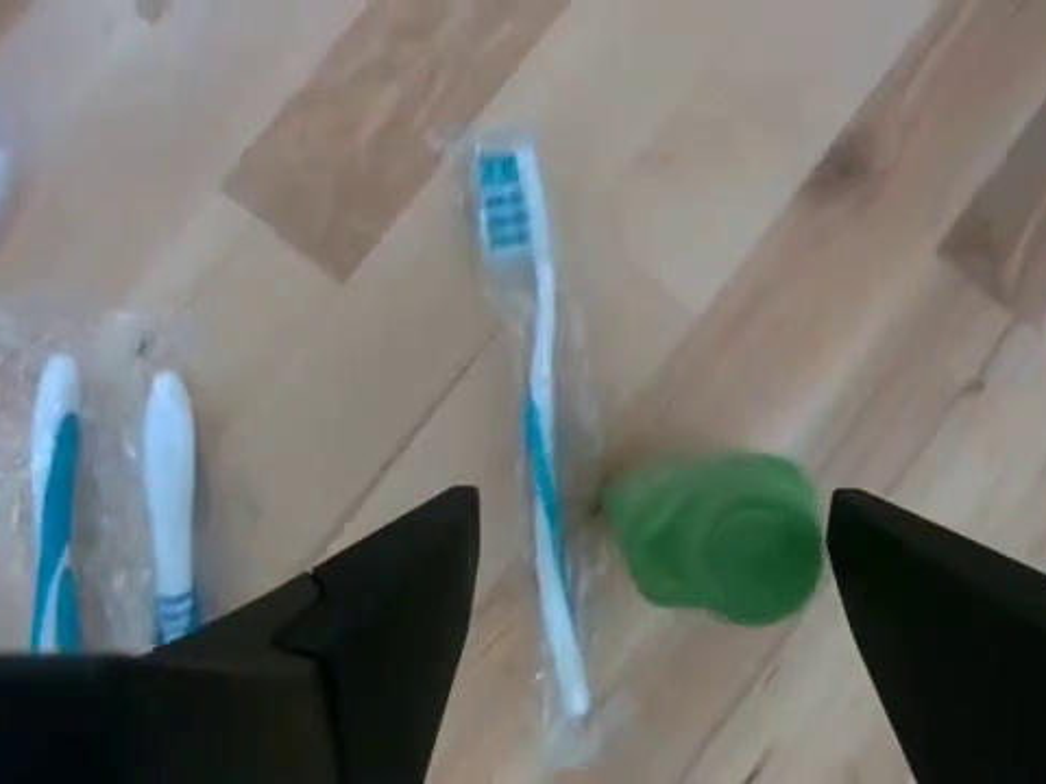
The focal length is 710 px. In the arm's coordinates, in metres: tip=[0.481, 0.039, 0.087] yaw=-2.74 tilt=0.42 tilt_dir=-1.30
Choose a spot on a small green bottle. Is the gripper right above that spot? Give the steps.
Small green bottle: at (715, 536)
Where the gripper would land: (607, 479)
Error right in the image ≈ 0.011 m
Error up in the image ≈ -0.005 m
Image right, in the arm's axes = (cos(yaw), sin(yaw)) = (cos(-2.74), sin(-2.74)) = (-0.920, -0.391)
Image up, in the arm's axes = (-sin(yaw), cos(yaw)) = (0.391, -0.920)
Move = error right · image right + error up · image up = 0.011 · (-0.920, -0.391) + (-0.005) · (0.391, -0.920) = (-0.012, 0.000) m
Target = tip + move = (0.481, 0.039) + (-0.012, 0.000) = (0.469, 0.039) m
Distance to move = √((-0.012)² + 0.000²) = 0.012 m
Lined up (within 0.02 m)? 0.012 < 0.02, so yes
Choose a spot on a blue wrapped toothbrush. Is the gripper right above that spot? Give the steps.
Blue wrapped toothbrush: at (537, 436)
Where the gripper would land: (607, 479)
Error right in the image ≈ -0.020 m
Error up in the image ≈ 0.012 m
Image right, in the arm's axes = (cos(yaw), sin(yaw)) = (cos(-2.74), sin(-2.74)) = (-0.920, -0.391)
Image up, in the arm's axes = (-sin(yaw), cos(yaw)) = (0.391, -0.920)
Move = error right · image right + error up · image up = -0.020 · (-0.920, -0.391) + 0.012 · (0.391, -0.920) = (0.023, -0.003) m
Target = tip + move = (0.481, 0.039) + (0.023, -0.003) = (0.504, 0.036) m
Distance to move = √(0.023² + (-0.003)²) = 0.023 m
Lined up (within 0.02 m)? 0.023 ≥ 0.02, so no
